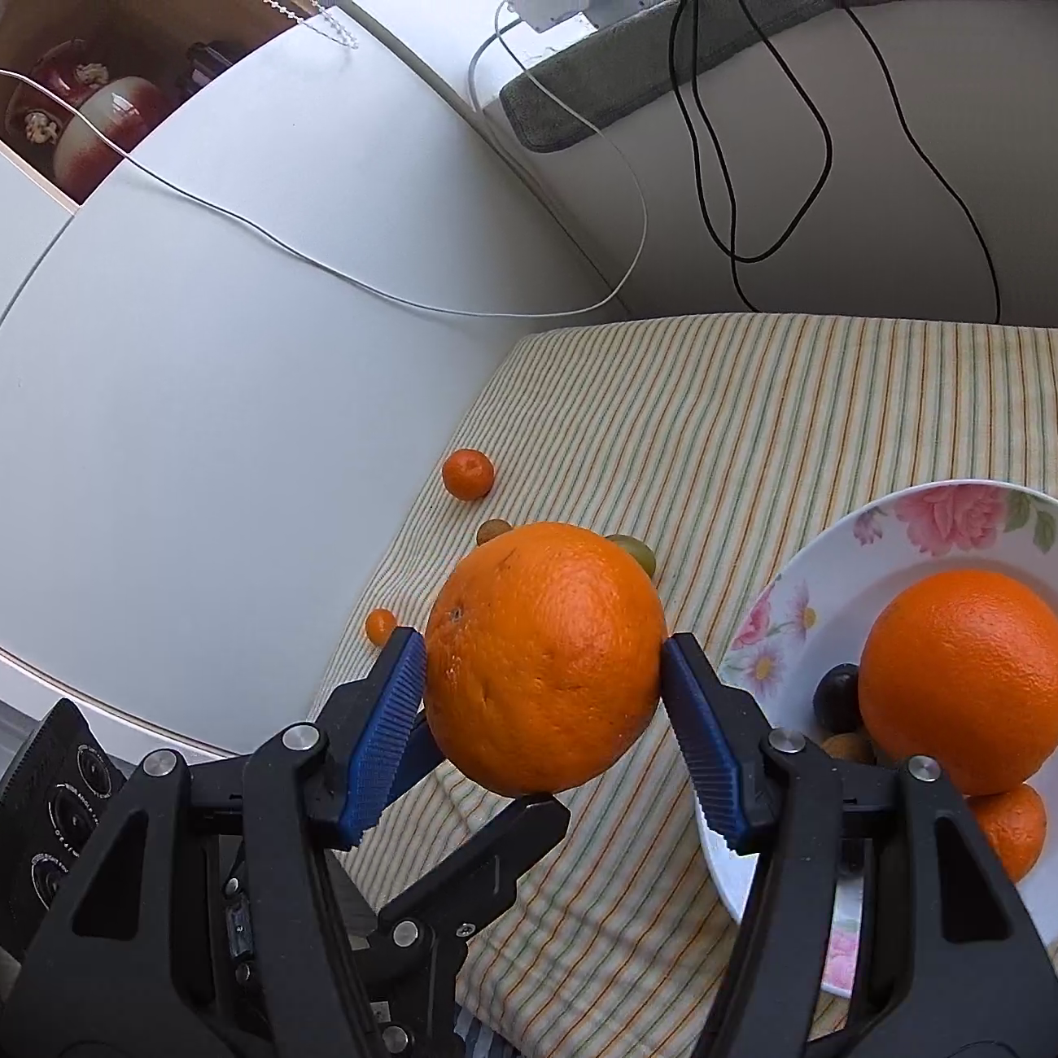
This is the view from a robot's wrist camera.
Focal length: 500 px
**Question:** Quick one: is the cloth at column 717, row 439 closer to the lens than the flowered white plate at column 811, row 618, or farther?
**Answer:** farther

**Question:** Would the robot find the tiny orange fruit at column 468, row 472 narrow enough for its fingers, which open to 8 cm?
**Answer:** yes

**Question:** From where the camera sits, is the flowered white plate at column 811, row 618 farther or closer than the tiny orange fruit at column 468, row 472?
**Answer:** closer

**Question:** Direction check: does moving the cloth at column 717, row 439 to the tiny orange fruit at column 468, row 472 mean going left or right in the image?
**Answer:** left

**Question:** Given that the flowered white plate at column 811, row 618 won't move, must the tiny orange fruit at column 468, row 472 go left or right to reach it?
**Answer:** right

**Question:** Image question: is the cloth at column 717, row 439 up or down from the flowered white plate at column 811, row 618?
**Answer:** up

